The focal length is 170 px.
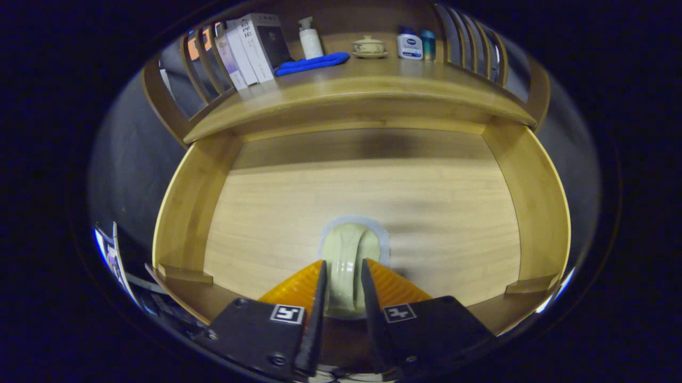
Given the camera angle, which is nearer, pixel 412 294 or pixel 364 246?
pixel 412 294

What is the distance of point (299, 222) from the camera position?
20.2 centimetres

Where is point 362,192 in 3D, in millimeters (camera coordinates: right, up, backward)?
(21, 1, -213)

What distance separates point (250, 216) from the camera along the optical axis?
0.700 ft

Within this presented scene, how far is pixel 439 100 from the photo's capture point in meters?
0.13

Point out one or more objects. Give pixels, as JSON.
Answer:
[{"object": "bright blue cloth", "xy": [311, 62]}, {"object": "pale green cup", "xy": [349, 256]}, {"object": "cream lidded bowl", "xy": [368, 46]}, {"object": "dark blue cap", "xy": [406, 31]}, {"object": "open drawer", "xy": [191, 213]}, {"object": "white pump bottle", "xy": [309, 39]}]

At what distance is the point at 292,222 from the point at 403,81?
244 mm

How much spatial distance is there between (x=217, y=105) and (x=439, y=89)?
0.40 meters

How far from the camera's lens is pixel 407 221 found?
0.608ft

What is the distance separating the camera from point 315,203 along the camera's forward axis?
213 millimetres

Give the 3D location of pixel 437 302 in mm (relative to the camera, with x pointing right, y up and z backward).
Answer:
(49, -67, -62)

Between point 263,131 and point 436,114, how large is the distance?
31.4 cm

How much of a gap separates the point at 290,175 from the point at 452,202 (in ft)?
0.75

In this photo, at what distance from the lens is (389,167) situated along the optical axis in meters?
0.23

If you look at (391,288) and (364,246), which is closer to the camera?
(391,288)

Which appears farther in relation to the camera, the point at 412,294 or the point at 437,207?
the point at 437,207

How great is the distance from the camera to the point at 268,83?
9.07 inches

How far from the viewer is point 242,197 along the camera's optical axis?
23.4 centimetres
